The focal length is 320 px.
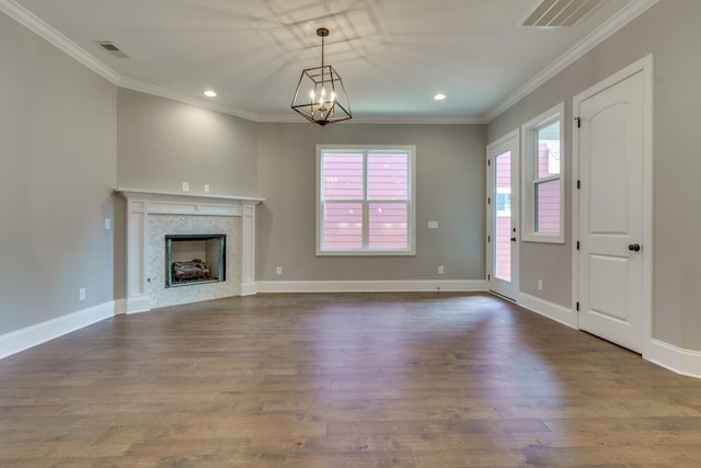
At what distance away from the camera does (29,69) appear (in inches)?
115

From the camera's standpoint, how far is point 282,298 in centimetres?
492

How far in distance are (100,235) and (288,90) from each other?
114 inches

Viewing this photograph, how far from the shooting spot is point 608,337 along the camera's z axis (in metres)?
2.99

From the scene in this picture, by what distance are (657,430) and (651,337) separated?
1.18 m

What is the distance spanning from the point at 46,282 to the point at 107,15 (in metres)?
2.51

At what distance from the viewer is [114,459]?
147 centimetres

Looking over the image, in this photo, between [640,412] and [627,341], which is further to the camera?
[627,341]

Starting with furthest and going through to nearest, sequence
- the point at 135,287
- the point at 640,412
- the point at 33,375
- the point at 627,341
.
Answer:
the point at 135,287 → the point at 627,341 → the point at 33,375 → the point at 640,412

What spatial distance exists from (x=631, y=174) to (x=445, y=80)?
7.52 ft

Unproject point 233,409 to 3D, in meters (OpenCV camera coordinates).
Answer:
(-0.68, 1.02, 1.89)

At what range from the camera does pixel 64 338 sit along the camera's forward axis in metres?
3.14

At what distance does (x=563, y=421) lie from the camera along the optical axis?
1768 millimetres

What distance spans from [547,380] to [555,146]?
2.83 metres

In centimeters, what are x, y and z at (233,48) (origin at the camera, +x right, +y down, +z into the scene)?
(-120, -191, 335)

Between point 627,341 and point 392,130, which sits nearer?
point 627,341

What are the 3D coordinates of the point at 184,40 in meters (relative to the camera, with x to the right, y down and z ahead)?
(-1.64, -1.92, 3.22)

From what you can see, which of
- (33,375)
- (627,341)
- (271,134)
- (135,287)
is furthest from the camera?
(271,134)

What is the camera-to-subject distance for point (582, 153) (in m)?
3.30

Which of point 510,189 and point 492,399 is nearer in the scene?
point 492,399

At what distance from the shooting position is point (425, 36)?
313cm

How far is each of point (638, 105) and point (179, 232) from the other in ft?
17.3

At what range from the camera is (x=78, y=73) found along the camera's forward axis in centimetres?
346
